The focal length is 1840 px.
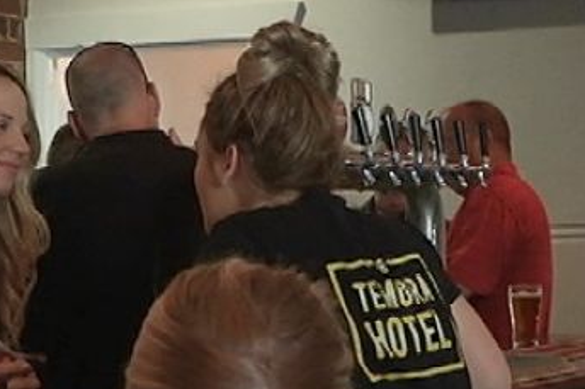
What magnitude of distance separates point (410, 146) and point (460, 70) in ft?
7.24

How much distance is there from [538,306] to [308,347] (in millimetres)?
3071

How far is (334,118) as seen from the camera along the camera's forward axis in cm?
295

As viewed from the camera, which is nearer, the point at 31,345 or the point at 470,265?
the point at 31,345

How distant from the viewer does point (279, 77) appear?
292cm

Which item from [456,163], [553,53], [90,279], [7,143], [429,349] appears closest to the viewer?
[429,349]

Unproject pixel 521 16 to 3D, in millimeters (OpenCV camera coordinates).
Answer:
(796, -622, 6507)

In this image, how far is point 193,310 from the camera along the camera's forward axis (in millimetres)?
1679

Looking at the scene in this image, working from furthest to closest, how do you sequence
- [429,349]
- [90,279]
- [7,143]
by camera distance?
[90,279]
[7,143]
[429,349]

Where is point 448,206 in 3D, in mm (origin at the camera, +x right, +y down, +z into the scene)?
(552, 43, 6589)

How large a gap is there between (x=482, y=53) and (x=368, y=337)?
13.7 ft

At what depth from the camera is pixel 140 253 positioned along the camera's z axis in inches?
150

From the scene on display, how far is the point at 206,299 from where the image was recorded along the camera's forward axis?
1693mm

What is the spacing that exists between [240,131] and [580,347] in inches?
92.5

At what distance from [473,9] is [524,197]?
4.56ft

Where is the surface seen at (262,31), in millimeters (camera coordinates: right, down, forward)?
(-53, -287, 3248)

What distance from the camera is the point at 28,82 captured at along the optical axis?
7246 mm

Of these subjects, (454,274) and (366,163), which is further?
(454,274)

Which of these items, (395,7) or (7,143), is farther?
(395,7)

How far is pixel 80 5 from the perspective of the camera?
286 inches

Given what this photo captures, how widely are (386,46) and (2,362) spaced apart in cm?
404

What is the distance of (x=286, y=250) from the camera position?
2.54 metres

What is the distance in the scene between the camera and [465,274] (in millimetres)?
5294
